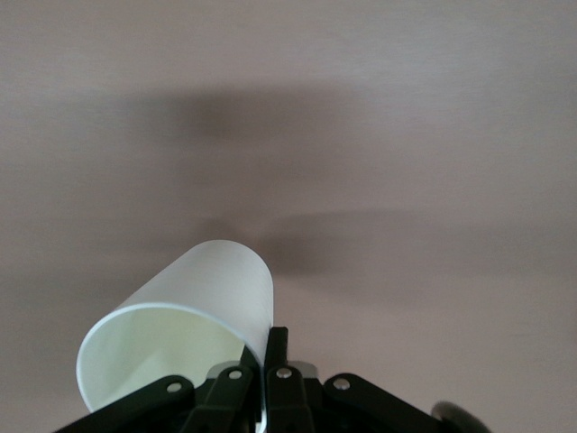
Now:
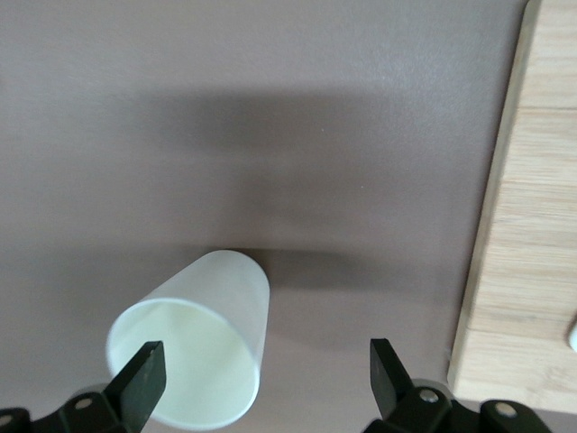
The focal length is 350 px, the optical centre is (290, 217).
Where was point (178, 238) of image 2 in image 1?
[344, 224]
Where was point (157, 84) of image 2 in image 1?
[334, 74]
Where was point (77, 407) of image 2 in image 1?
on the gripper
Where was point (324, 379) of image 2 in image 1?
[477, 348]
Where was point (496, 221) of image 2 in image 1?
out of view
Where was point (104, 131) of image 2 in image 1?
[275, 124]
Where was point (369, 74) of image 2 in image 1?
[549, 51]
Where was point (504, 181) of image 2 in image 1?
out of view
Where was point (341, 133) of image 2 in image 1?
[515, 111]
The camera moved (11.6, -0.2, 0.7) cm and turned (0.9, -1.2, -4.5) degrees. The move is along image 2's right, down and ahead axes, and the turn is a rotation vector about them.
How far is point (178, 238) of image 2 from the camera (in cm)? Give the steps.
Match in image 1: (344, 224)
Lens distortion: small
With the camera's turn undone = (344, 224) rotated by (-0.9, 1.2, 4.5) degrees = (351, 234)
Shift in x = 351 - 178 = 173 px
Pixels from centre = 351 - 290 = 61 px
Depth = (focal length * move right - pixels from centre * move ahead) / shift = (350 * 11.6 - 61 * 0.7) / 173 = (4060 - 42.7) / 173 = 4017.3 / 173 = 23.2 cm
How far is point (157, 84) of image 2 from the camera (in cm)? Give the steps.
Match in image 1: (334, 74)
Lens distortion: small
With the camera's turn undone = (334, 74) rotated by (-0.9, 1.2, 4.5) degrees = (352, 84)
Shift in x = 352 - 157 = 195 px
Pixels from centre = 352 - 290 = 62 px
Depth = (focal length * move right - pixels from centre * move ahead) / shift = (350 * 11.6 - 62 * 0.7) / 195 = (4060 - 43.4) / 195 = 4016.6 / 195 = 20.6 cm
